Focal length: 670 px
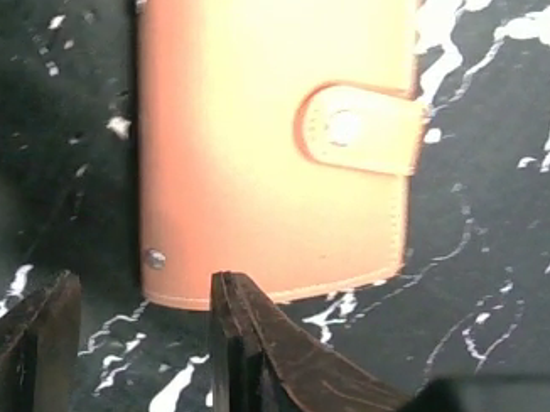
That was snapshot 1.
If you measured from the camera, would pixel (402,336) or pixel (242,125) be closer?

pixel (242,125)

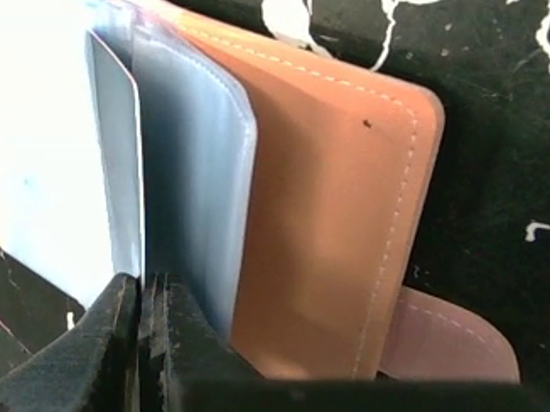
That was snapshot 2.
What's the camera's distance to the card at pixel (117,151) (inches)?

6.5

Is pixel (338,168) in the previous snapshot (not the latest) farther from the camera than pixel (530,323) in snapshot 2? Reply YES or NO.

YES

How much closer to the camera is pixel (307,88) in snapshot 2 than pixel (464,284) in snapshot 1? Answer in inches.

4.6

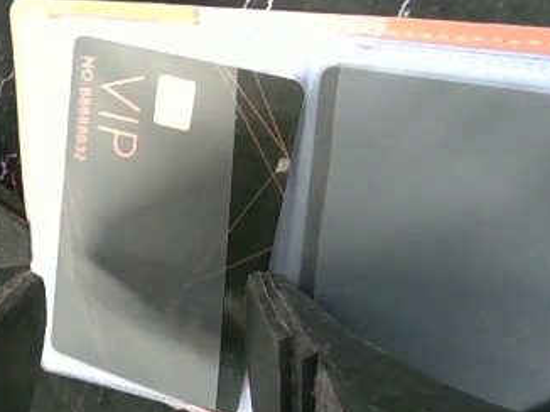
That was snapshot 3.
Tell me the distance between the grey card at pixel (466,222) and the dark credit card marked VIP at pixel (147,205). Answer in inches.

2.9

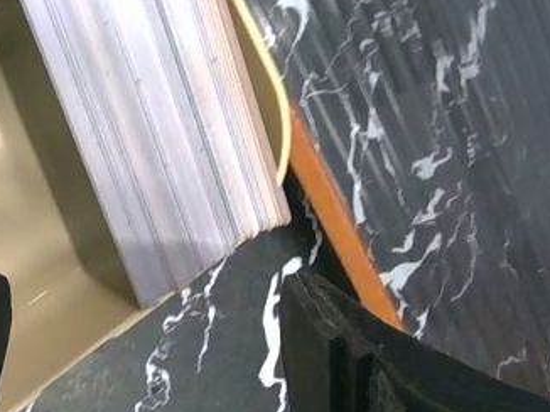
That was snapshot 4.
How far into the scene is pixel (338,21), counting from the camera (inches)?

10.2

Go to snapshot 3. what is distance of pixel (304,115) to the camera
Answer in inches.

5.3

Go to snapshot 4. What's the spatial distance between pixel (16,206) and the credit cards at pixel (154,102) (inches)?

2.7

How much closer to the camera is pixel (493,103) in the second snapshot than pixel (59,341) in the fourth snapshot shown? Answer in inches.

2.9

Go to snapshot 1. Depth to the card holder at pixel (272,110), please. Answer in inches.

7.1

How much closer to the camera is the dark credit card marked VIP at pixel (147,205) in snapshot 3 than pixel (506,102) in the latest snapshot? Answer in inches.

6.1

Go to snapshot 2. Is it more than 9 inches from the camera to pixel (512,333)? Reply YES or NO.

NO

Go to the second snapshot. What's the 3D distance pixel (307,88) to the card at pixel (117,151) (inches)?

2.4

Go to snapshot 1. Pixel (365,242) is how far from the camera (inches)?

8.2

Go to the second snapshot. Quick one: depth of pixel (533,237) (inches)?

4.5

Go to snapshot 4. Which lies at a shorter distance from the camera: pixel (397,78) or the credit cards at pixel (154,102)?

credit cards at pixel (154,102)

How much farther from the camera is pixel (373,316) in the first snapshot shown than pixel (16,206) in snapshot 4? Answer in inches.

1.5

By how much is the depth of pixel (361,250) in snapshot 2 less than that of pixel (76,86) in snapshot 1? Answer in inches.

2.1

